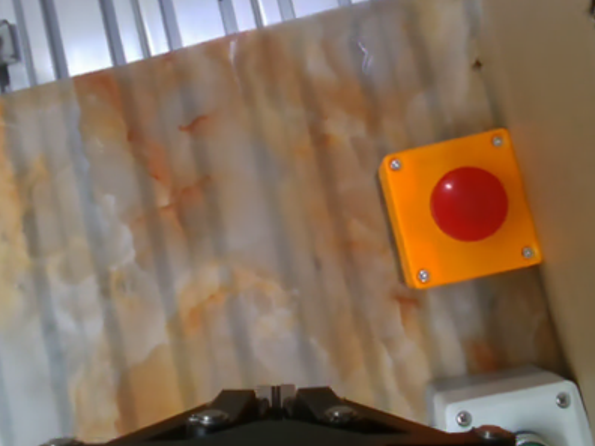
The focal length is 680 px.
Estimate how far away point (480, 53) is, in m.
0.448
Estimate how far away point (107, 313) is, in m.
0.445
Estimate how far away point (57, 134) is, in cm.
45.8
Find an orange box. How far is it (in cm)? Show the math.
Position in the image: (442, 260)
Endpoints: (443, 143), (475, 277)
Apparent size = √((475 - 443)² + (277 - 143)²) = 138 px
True size ≈ 7.7 cm
Depth = focal length × true size / apparent size = 680 × 7.7 / 138 = 37.9 cm
